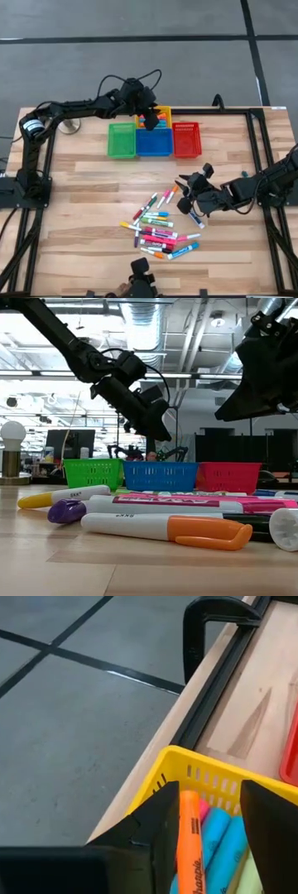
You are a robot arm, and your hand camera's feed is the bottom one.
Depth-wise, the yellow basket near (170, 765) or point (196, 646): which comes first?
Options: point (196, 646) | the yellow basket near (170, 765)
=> the yellow basket near (170, 765)
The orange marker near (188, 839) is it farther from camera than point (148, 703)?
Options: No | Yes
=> No
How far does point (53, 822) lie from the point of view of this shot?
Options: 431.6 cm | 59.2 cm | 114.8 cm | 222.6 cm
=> 114.8 cm
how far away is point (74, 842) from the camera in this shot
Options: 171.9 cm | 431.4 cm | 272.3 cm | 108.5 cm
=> 108.5 cm
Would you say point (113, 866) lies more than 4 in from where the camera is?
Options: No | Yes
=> No
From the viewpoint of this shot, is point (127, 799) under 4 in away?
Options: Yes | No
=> No
